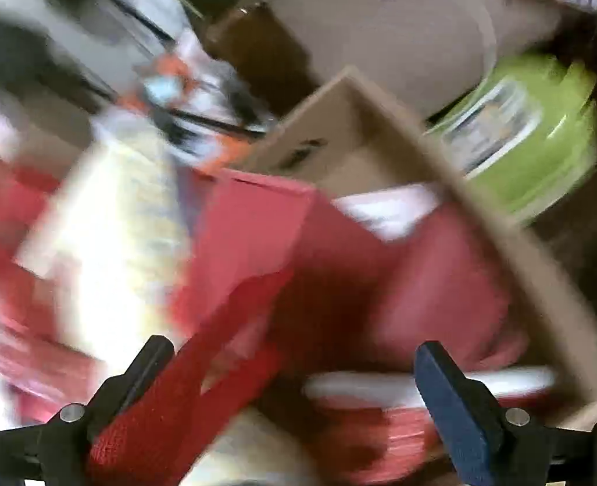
nearer item, pixel (31, 84) vs pixel (94, 299)	pixel (94, 299)
pixel (11, 270) depth estimate (cm)	38
extra depth of pixel (389, 134) over pixel (161, 262) (cm)	5
pixel (460, 204) distance to camera (cm)	27
camera depth of pixel (460, 265) (cm)	26
